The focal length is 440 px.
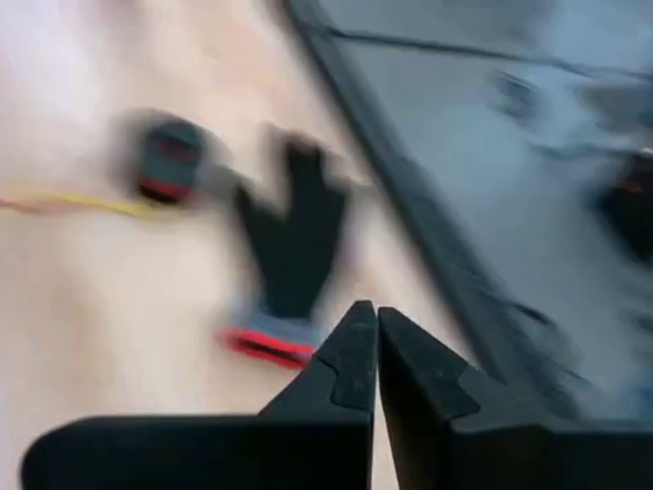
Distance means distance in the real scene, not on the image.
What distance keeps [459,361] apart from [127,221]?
11.62 inches

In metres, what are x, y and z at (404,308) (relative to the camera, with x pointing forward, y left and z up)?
(0.383, -0.068, -0.055)

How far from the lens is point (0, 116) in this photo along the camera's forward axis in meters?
0.32

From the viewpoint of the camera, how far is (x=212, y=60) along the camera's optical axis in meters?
0.44

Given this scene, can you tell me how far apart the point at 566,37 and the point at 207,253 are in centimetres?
392.2

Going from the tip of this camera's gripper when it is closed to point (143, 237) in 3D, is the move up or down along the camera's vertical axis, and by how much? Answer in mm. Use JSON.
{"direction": "up", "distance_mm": 24}

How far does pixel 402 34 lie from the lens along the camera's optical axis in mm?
2263

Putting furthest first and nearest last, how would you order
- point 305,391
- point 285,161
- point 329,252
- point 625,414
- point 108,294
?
point 625,414 > point 285,161 > point 329,252 > point 108,294 > point 305,391

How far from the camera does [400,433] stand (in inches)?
3.19

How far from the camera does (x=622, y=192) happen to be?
2079 mm

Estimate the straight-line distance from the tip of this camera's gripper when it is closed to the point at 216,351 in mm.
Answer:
213

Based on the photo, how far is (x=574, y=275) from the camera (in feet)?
6.05

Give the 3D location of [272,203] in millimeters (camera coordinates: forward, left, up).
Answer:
(374, 45, 35)

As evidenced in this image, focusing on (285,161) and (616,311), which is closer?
(285,161)

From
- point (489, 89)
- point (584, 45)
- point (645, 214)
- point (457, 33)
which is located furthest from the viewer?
point (584, 45)

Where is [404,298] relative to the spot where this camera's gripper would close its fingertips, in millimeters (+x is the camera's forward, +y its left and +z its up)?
(280, -56, -28)

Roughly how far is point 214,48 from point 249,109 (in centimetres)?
8.2

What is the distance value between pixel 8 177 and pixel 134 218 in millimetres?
82

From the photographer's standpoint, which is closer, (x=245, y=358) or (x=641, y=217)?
(x=245, y=358)

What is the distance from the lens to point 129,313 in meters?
0.29

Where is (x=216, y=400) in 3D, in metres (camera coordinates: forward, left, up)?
(0.281, 0.069, -0.099)

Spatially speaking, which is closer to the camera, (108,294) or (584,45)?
(108,294)

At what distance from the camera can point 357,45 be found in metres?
2.03

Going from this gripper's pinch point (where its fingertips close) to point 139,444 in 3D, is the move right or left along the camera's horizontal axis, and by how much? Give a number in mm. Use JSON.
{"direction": "left", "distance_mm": 28}

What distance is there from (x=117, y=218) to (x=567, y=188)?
233.7 centimetres

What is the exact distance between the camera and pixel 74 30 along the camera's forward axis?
384 mm

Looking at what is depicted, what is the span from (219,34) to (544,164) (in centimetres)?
215.0
